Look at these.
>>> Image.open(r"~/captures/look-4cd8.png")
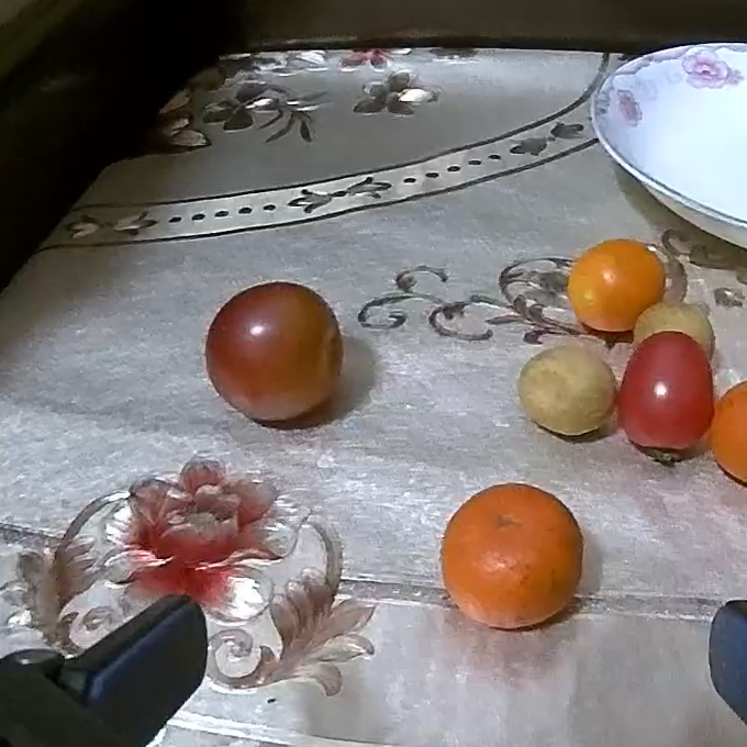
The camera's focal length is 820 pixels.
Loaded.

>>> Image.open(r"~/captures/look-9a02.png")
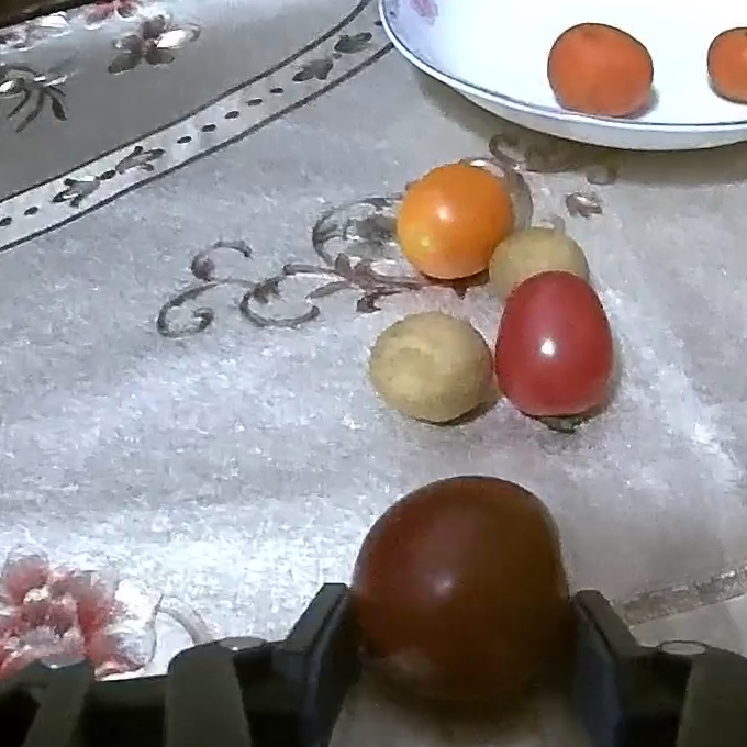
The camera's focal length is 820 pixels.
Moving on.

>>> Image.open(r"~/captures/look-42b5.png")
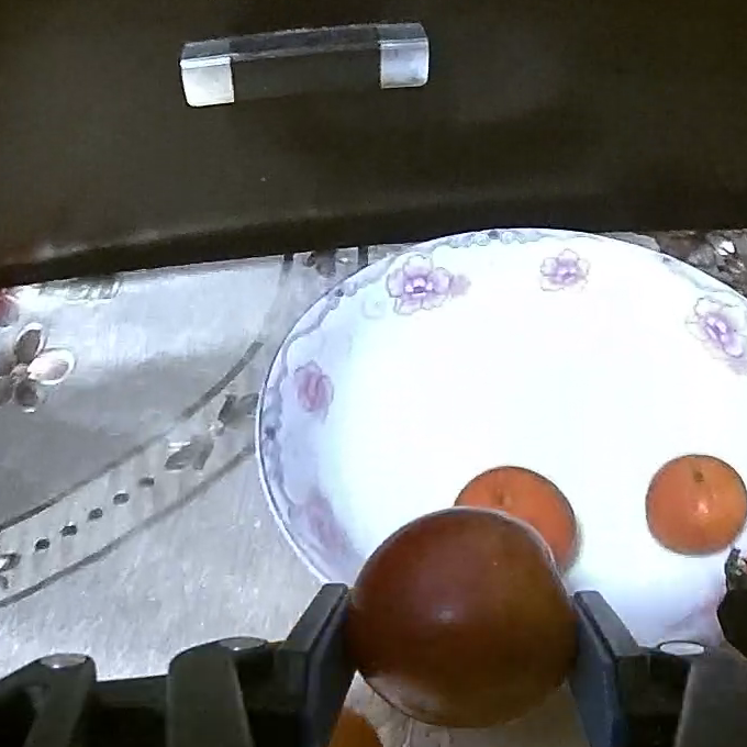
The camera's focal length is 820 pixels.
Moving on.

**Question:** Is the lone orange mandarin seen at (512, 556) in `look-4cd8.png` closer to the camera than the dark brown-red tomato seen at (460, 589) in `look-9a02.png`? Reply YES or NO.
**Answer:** NO

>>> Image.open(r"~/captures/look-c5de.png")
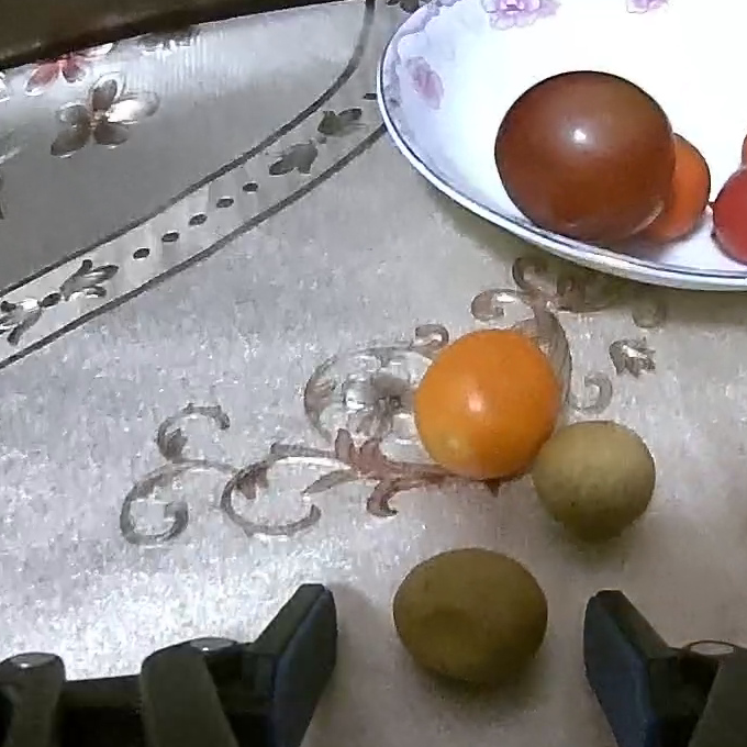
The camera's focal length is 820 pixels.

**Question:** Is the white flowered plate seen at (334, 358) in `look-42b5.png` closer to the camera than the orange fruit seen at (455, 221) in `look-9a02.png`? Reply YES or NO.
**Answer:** NO

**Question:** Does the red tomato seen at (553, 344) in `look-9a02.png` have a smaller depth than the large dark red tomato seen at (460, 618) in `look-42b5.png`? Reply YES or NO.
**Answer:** NO

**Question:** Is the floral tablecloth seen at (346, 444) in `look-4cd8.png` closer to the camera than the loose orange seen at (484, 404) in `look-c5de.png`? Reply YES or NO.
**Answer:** NO

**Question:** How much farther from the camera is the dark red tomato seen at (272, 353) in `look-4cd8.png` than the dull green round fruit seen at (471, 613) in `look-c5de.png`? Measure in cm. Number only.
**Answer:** 7.9

